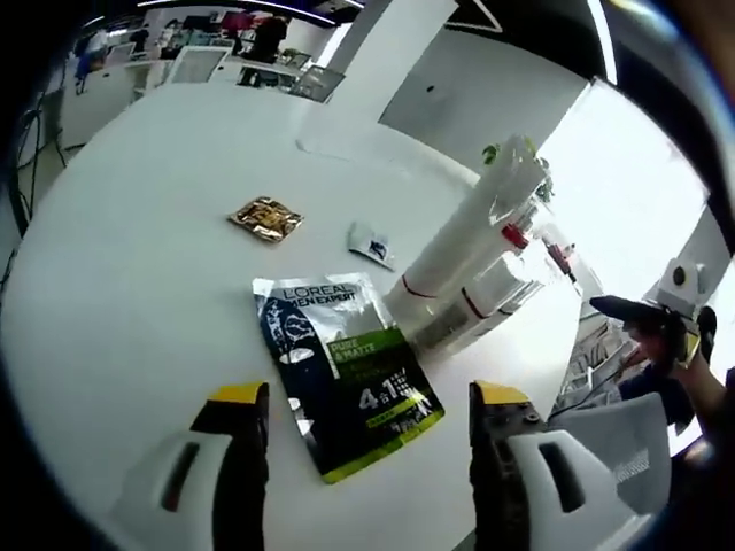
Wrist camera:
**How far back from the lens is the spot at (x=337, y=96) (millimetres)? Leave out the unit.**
2133

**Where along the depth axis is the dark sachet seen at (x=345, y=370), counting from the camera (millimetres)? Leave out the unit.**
170

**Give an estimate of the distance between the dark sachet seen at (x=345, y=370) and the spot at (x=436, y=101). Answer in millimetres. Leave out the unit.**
3469

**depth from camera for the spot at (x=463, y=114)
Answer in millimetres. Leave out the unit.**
2319

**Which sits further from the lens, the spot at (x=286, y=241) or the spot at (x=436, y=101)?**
spot at (x=436, y=101)

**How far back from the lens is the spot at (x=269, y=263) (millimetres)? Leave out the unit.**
201

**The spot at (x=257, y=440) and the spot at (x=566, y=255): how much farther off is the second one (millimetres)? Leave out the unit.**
1102

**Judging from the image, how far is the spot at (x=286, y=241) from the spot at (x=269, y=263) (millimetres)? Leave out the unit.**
36

